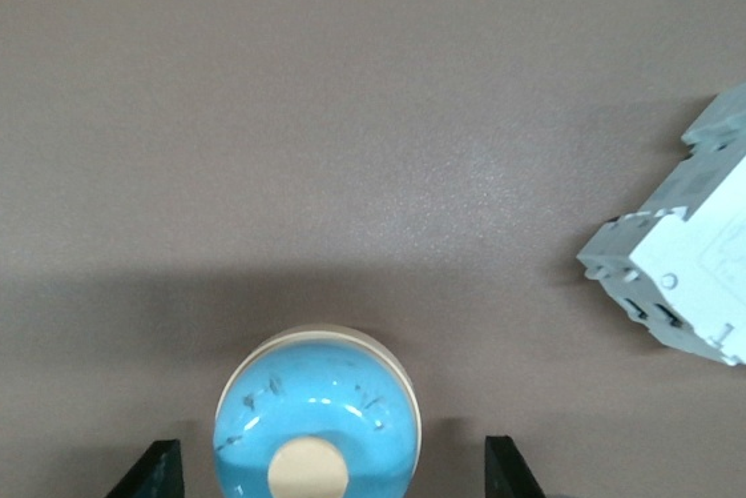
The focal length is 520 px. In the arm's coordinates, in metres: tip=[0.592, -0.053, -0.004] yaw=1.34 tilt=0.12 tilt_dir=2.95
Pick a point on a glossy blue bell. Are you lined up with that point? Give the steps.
Glossy blue bell: pixel (315, 454)
Going straight down, the gripper lands at: (333, 447)
Gap right in the picture: about -0.002 m
Gap up in the picture: about 0.012 m
Picture right, in the arm's axes = (cos(yaw), sin(yaw)) = (cos(1.34), sin(1.34)) = (0.229, 0.973)
Picture up, in the arm's axes = (-sin(yaw), cos(yaw)) = (-0.973, 0.229)
Move = gap right * picture right + gap up * picture up = -0.002 * (0.229, 0.973) + 0.012 * (-0.973, 0.229) = (-0.012, 0.001) m
New position = tip + move = (0.592, -0.053) + (-0.012, 0.001) = (0.580, -0.052) m
Length of the move = sqrt((-0.012)^2 + 0.001^2) = 0.012 m
Lined up (within 0.02 m)? 0.012 < 0.02, so yes
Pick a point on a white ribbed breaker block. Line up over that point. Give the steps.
White ribbed breaker block: pixel (704, 272)
Going straight down, the gripper lands at: (333, 447)
Gap right in the picture: about 0.099 m
Gap up in the picture: about 0.055 m
Picture right, in the arm's axes = (cos(yaw), sin(yaw)) = (cos(1.34), sin(1.34)) = (0.229, 0.973)
Picture up, in the arm's axes = (-sin(yaw), cos(yaw)) = (-0.973, 0.229)
Move = gap right * picture right + gap up * picture up = 0.099 * (0.229, 0.973) + 0.055 * (-0.973, 0.229) = (-0.031, 0.109) m
New position = tip + move = (0.592, -0.053) + (-0.031, 0.109) = (0.561, 0.056) m
Length of the move = sqrt((-0.031)^2 + 0.109^2) = 0.113 m
Lined up before moving (within 0.02 m)? 0.113 >= 0.02, so no
